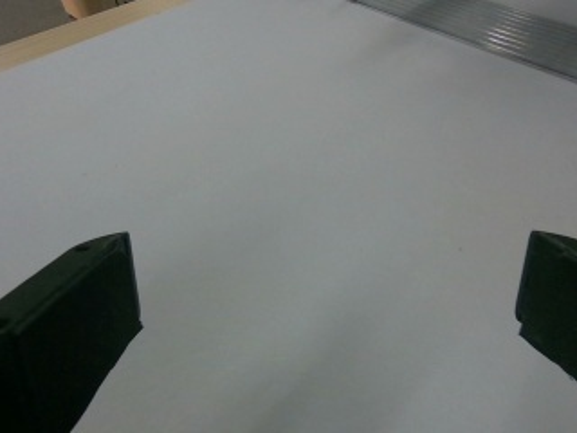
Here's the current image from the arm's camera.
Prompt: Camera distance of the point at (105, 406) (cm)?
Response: 15.7 cm.

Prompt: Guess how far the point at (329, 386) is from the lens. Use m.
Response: 0.162 m.

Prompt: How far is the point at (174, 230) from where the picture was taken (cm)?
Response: 21.5 cm.

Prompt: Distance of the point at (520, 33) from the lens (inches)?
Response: 14.0 in.

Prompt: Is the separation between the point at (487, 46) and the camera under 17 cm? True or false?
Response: False.

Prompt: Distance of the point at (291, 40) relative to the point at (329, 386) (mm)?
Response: 298 mm.

